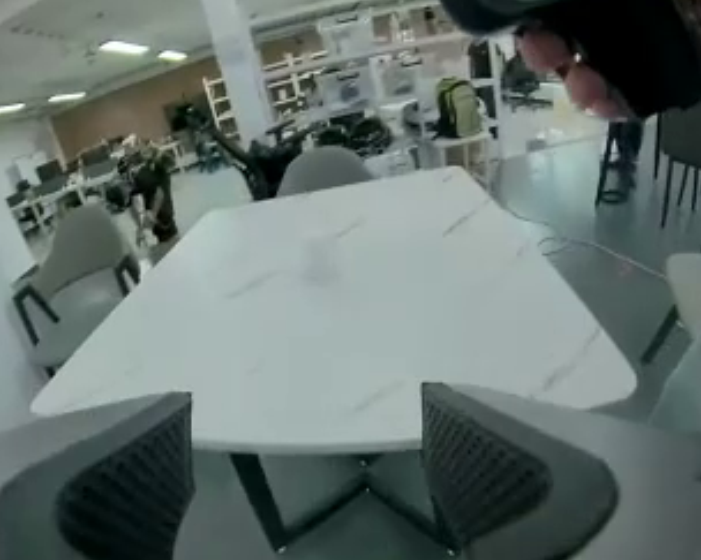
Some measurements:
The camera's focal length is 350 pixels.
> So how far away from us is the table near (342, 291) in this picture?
The table near (342, 291) sits about 0.50 meters away.
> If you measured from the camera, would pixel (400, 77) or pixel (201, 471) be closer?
Pixel (201, 471) sits closer.
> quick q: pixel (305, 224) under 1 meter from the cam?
Yes.
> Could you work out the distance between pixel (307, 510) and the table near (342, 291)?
I get 0.75 meters.
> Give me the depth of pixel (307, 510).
I'd say 0.91 meters.
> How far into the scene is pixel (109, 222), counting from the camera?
Pixel (109, 222) sits about 1.18 meters away.
